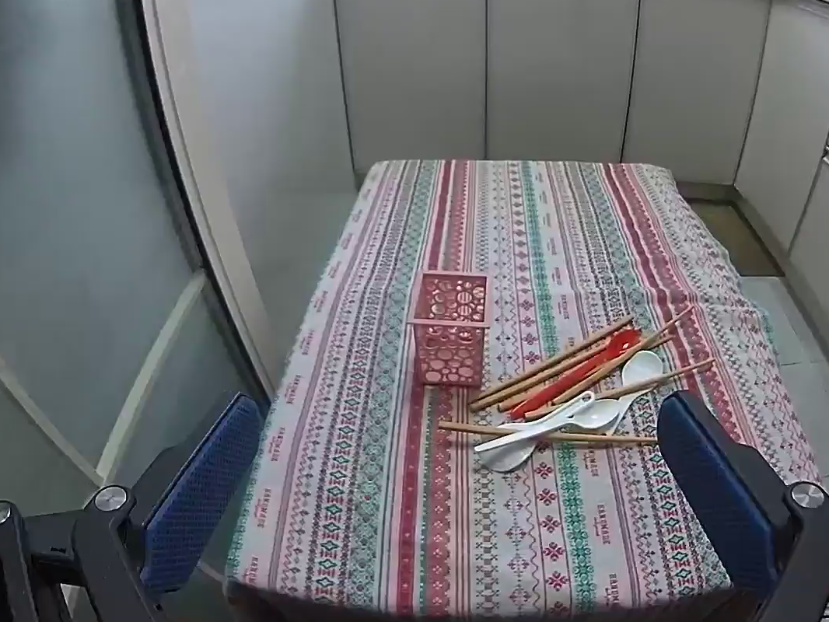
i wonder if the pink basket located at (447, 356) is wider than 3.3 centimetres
Yes
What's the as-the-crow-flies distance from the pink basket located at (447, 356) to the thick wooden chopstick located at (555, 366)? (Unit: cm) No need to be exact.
13 centimetres
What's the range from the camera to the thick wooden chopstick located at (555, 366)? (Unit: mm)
525 millimetres
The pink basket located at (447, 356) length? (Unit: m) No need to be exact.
0.12 metres
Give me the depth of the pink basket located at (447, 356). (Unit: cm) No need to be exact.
48 centimetres
